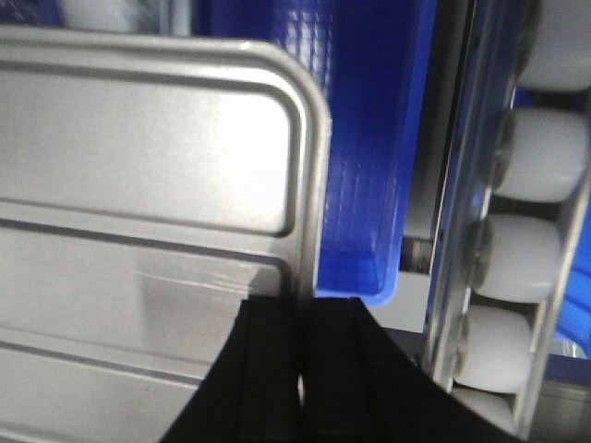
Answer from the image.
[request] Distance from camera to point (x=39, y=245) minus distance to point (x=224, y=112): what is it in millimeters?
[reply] 21
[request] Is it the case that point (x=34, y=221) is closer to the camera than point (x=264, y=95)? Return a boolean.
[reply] False
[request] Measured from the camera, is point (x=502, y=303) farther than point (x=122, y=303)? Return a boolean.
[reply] True
